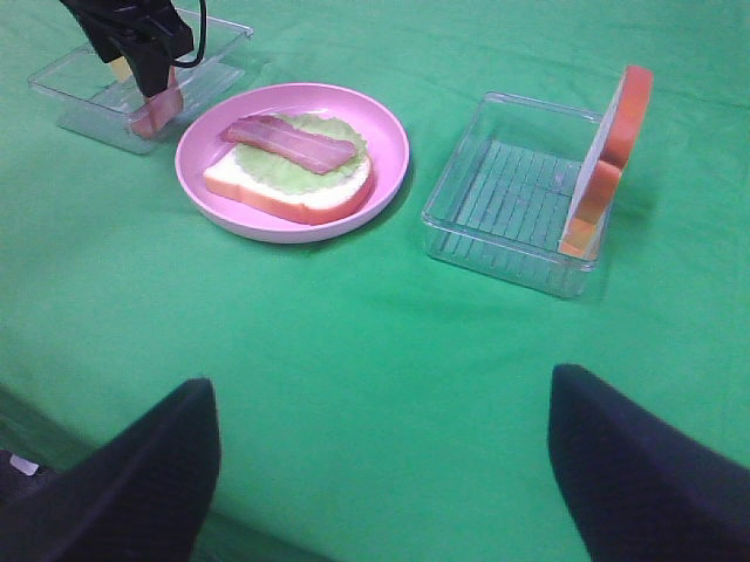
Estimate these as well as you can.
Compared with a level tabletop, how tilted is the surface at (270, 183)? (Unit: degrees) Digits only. 18
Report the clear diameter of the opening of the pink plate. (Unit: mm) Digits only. 199
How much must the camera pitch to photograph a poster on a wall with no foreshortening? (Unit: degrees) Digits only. 51
